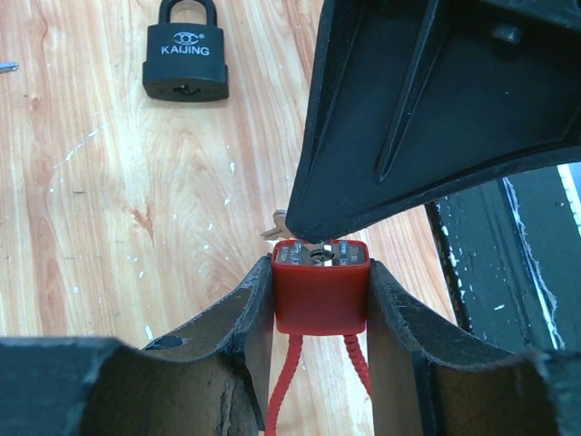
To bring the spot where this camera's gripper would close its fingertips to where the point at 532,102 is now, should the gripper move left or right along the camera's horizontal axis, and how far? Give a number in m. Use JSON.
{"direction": "right", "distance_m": 0.041}

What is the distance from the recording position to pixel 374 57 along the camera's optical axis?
0.317ft

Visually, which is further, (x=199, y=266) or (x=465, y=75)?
(x=199, y=266)

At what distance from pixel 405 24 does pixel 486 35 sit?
0.061 ft

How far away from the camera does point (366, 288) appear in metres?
0.128

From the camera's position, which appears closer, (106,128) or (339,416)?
(339,416)

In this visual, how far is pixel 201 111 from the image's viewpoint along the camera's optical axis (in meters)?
0.298

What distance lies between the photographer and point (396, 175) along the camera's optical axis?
0.105 m

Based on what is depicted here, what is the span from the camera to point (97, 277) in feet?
0.879

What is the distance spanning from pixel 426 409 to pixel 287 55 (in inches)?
11.83

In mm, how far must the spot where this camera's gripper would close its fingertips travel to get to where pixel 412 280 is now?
159

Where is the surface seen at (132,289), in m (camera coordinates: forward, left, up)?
(0.268, 0.103, -0.047)

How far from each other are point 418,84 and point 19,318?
0.276 metres

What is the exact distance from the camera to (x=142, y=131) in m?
0.291

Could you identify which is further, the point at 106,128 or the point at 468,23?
the point at 106,128

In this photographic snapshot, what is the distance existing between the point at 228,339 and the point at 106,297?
0.715ft

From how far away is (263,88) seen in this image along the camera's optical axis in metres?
0.306

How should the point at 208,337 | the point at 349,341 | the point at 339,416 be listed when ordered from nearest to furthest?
the point at 208,337, the point at 349,341, the point at 339,416

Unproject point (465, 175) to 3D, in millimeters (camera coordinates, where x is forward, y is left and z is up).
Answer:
(92, -43, 10)

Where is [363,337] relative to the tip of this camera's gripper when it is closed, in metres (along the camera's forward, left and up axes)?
(0.116, -0.038, -0.063)

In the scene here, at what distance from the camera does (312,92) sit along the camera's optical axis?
0.101 m

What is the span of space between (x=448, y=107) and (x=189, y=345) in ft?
0.256

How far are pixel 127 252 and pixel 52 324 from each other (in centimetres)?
6.2

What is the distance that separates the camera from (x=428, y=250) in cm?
29.0

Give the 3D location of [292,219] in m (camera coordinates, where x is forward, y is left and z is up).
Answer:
(0.127, -0.001, 0.000)

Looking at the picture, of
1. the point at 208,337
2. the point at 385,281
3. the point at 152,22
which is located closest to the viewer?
the point at 208,337

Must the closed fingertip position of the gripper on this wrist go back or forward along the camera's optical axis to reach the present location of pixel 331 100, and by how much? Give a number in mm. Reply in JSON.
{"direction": "back", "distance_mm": 43}
